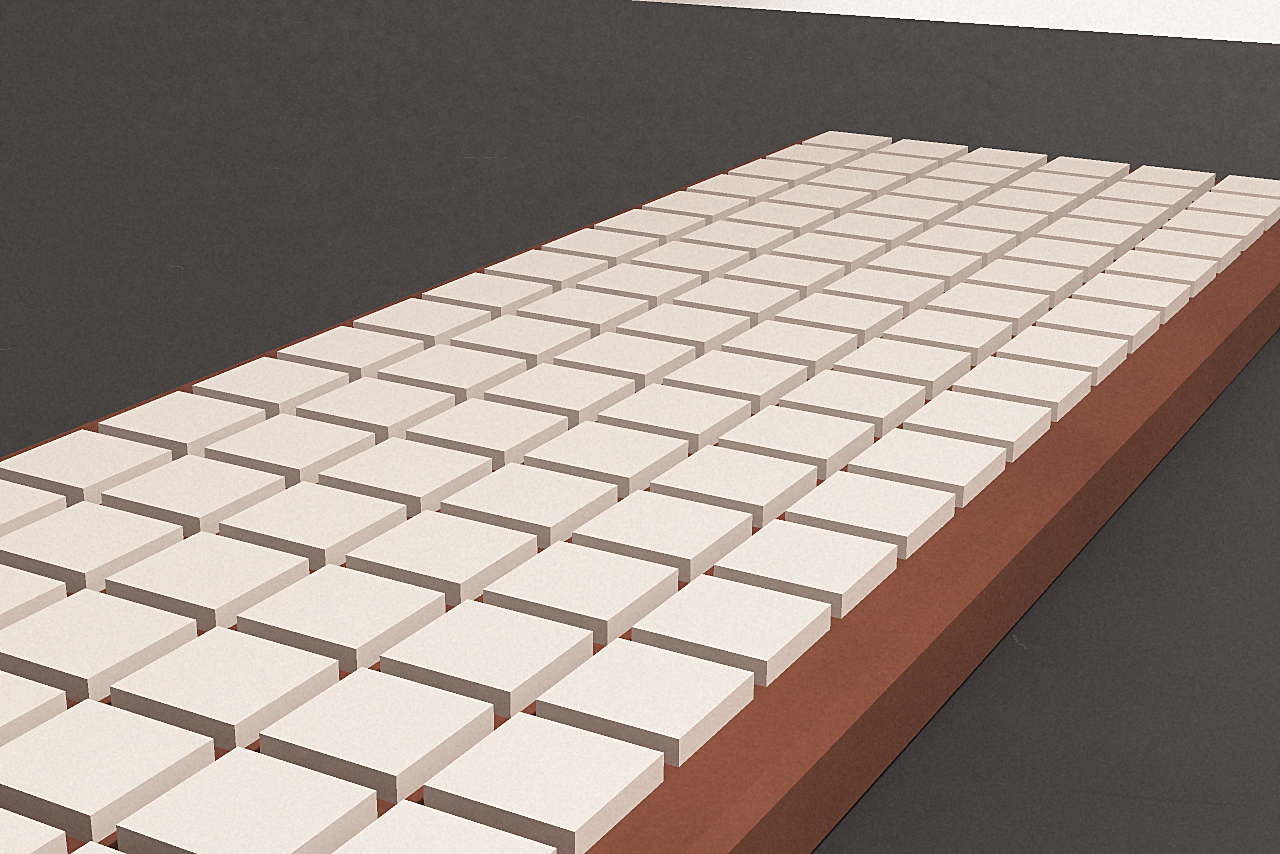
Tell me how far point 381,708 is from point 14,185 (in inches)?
13.03

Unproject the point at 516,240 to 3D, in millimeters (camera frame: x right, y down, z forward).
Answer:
(-28, -42, 432)

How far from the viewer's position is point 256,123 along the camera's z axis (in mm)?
558

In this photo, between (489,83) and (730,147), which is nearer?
(730,147)

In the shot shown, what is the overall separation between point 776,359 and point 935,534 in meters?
0.066

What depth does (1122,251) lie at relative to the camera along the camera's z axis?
1.202 ft

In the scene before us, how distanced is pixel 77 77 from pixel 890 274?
1.236 ft

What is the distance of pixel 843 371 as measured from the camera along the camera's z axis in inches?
11.52

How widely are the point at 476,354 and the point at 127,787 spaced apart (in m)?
0.131

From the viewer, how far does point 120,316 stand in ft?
1.226

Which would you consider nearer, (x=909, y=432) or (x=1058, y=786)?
(x=1058, y=786)

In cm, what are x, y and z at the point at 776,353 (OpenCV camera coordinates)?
(2.1, -1.1, 29.8)

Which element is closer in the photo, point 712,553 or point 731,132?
point 712,553

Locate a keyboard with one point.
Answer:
(615,515)

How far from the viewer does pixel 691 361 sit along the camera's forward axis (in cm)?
30.0

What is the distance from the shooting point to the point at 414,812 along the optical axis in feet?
0.559

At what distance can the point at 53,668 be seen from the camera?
0.643 feet

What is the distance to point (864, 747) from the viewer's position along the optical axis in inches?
7.91
